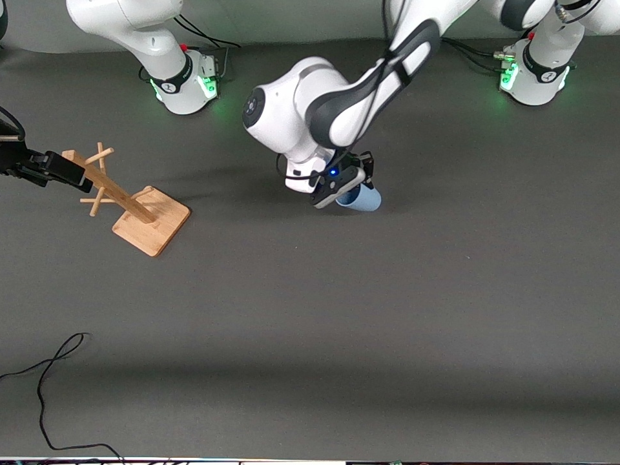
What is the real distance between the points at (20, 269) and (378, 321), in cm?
95.3
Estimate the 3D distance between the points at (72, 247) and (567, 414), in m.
1.296
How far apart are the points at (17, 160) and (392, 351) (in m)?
0.800
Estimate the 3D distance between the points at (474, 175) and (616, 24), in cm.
44.7
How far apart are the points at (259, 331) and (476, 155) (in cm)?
74.9
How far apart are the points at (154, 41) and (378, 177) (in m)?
0.663
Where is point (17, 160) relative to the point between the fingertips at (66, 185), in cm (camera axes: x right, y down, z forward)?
1.2, -2.0, -11.9
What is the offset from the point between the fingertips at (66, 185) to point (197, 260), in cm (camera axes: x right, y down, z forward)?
7.4, 15.2, 40.0
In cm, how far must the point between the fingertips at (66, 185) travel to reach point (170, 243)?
43.6
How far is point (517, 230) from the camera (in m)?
1.091
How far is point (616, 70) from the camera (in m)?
1.257
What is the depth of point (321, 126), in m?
0.628
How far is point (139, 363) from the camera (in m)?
1.011
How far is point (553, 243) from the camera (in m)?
1.077
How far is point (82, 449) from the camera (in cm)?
95.3
